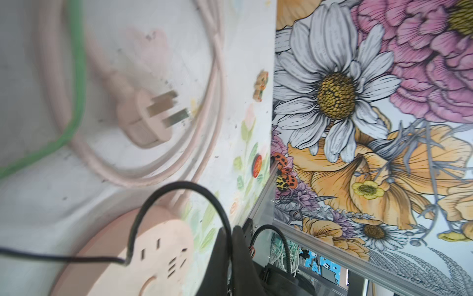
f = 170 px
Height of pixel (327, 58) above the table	3.7 inches
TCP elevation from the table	3.5 inches
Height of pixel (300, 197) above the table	3.3 inches
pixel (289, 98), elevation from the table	0.7 inches
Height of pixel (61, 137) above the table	0.0 inches
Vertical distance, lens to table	4.9 inches
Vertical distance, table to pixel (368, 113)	7.6 inches
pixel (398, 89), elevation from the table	8.9 inches
